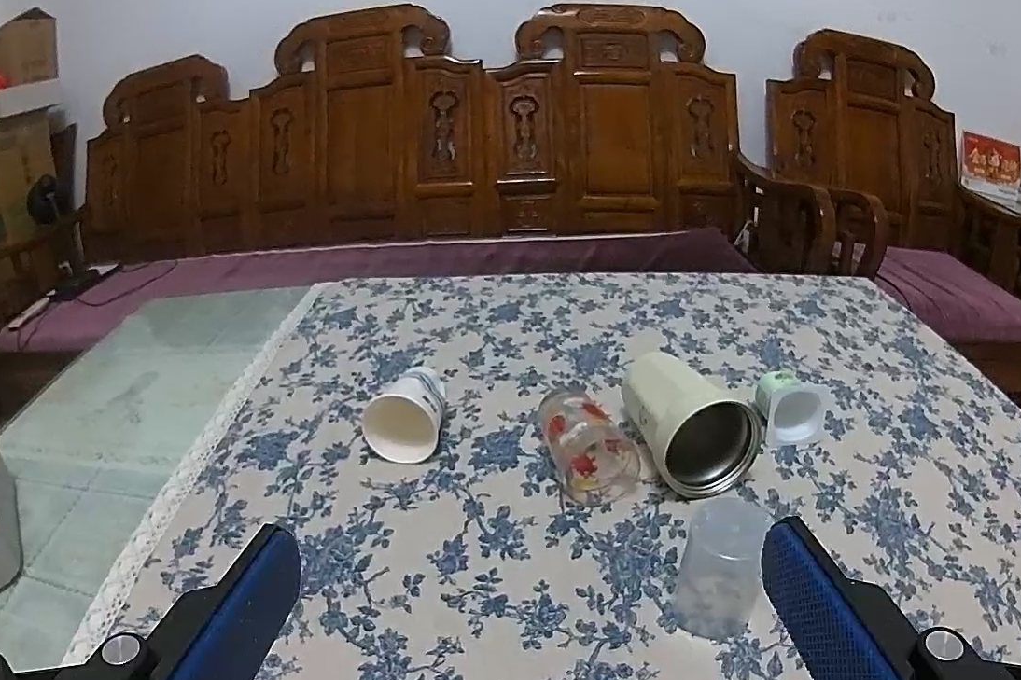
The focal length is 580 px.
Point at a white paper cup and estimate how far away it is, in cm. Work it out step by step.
Position in the image: (400, 419)
Edges: (386, 390), (434, 451)
Span in pixels = sqrt((434 - 386)^2 + (451 - 390)^2) = 78 px
Real span ≈ 6.9 cm
Depth = focal length * real span / span in pixels = 580 * 6.9 / 78 = 51.3 cm
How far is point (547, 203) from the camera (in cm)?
150.2
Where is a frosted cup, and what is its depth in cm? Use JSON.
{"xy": [717, 591], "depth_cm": 31.5}
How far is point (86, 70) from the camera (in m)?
1.367
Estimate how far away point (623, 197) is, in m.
1.498
